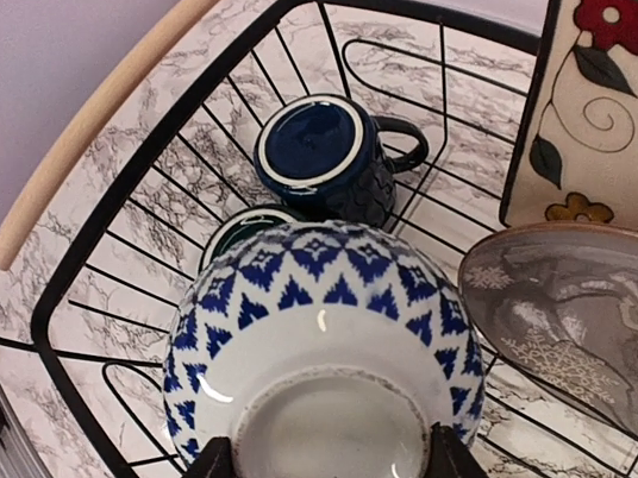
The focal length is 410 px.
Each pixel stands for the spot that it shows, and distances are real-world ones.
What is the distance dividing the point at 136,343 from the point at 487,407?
32.0 cm

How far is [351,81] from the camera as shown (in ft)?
1.357

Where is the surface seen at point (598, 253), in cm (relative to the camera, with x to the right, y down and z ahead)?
(10.2, 0.5, 12.6)

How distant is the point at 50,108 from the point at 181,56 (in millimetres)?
262

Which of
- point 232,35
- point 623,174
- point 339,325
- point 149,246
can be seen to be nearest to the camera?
point 339,325

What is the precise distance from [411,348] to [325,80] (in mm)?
384

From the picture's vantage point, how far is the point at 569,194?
0.742ft

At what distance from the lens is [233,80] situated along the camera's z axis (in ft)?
1.551

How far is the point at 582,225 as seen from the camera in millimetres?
118

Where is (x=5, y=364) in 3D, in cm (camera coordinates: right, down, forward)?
(-42.3, 16.6, 42.2)

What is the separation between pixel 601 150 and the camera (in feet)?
0.617

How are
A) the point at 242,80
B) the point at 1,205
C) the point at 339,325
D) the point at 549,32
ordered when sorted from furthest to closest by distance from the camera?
the point at 1,205, the point at 242,80, the point at 549,32, the point at 339,325

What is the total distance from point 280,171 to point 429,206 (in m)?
0.142

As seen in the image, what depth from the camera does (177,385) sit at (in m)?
0.105

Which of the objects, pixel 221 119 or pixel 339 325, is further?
pixel 221 119

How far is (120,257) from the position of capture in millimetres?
417

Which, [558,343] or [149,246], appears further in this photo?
[149,246]

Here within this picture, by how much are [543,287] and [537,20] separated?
1.174 feet

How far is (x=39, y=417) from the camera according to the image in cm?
37.1

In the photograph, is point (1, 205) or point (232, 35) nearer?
point (232, 35)

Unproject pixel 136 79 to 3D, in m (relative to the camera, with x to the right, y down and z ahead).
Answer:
(-0.107, -0.094, 0.212)

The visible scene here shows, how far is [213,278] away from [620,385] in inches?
9.49

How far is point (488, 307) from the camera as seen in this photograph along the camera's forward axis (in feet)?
0.716
